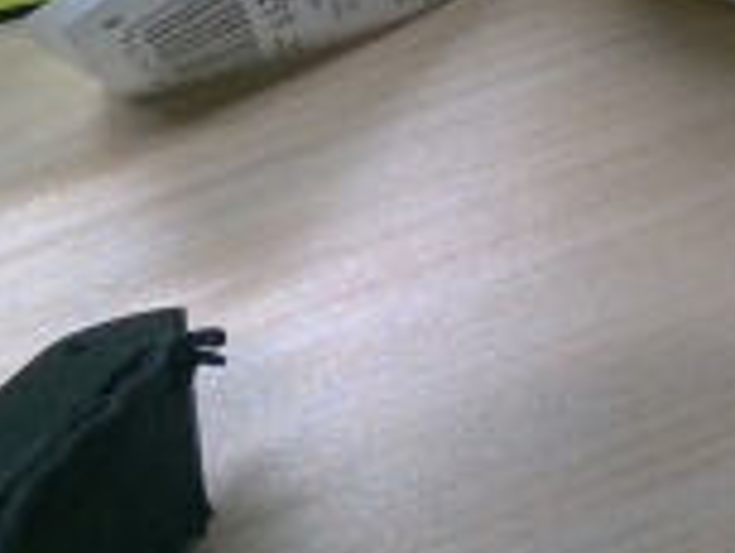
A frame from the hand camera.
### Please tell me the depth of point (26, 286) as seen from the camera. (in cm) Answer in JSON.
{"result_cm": 12.5}

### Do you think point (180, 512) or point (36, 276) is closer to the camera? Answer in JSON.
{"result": "point (180, 512)"}

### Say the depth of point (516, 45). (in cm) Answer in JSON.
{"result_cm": 13.5}

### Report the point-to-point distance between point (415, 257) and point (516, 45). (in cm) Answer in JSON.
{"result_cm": 3.4}

